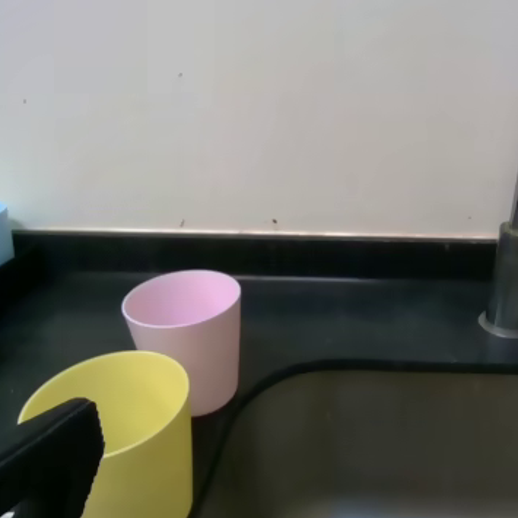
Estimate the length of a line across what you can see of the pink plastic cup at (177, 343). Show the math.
Physical size ≈ 6.7 cm
Edge pixels: (134, 343), (240, 343)
Size in the image = 240 − 134 = 106 px
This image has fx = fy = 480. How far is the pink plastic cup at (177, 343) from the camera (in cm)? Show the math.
Distance = focal length × physical size / size in the image = 480 × 6.7 / 106 = 30.3 cm
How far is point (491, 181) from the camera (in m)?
0.486
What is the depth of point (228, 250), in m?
0.507
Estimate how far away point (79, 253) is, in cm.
51.1
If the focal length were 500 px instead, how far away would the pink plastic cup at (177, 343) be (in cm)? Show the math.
Distance = focal length × physical size / size in the image = 500 × 6.7 / 106 = 31.6 cm
